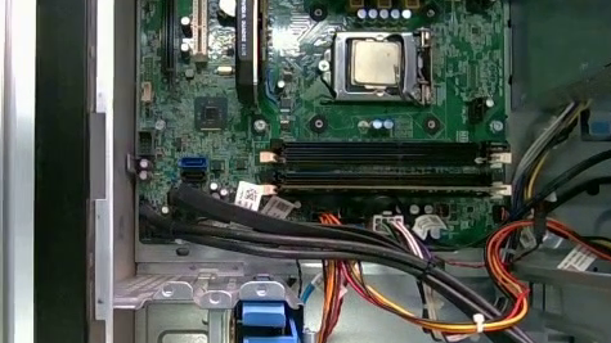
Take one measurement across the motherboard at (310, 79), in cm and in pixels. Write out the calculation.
Real span ≈ 24.4 cm
Edge pixels: (139, 79), (504, 79)
Apparent span = 504 - 139 = 365 px
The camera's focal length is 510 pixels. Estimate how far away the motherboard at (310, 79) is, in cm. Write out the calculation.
Distance = focal length × real span / apparent span = 510 × 24.4 / 365 = 34.1 cm
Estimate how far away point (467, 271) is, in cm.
34.0
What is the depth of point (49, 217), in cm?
18.0
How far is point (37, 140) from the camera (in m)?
0.181
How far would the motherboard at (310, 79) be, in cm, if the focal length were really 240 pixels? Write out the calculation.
Distance = focal length × real span / apparent span = 240 × 24.4 / 365 = 16.0 cm
